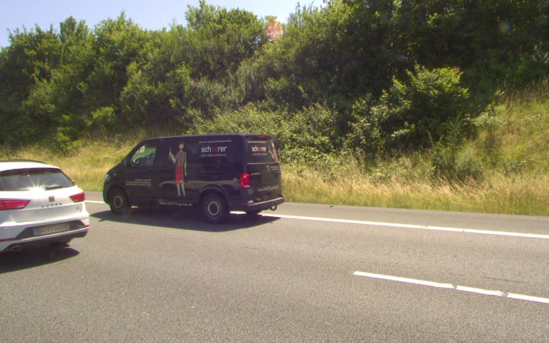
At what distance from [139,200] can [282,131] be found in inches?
409

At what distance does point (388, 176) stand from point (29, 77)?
107 feet

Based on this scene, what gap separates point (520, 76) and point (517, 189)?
1081cm

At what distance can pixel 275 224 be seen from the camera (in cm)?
907

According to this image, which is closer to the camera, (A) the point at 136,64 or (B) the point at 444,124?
(B) the point at 444,124

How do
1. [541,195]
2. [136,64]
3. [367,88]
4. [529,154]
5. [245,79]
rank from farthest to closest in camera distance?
1. [136,64]
2. [245,79]
3. [367,88]
4. [529,154]
5. [541,195]

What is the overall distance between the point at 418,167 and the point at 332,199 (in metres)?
4.48

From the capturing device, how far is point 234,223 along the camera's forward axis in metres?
9.30

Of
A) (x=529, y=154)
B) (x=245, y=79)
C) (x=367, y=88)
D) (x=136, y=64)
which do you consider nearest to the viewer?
(x=529, y=154)

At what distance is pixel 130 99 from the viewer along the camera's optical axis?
1135 inches

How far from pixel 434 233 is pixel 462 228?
891 millimetres

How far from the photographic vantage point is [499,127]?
54.1ft

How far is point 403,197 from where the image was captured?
1296 centimetres

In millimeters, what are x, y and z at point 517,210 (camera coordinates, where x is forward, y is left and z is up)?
(11099, -5980, -912)

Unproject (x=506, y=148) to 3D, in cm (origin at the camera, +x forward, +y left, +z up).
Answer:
(1623, -844, 84)

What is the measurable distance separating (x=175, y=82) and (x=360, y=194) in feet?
59.2

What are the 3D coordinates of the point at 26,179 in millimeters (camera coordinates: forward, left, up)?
(5757, 3553, -115)

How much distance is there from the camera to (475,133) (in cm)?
1792

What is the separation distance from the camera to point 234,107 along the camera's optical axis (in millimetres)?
25117

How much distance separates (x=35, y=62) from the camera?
110 ft

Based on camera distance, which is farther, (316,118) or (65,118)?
(65,118)

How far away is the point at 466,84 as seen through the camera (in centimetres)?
2073

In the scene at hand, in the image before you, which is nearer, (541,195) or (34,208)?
(34,208)
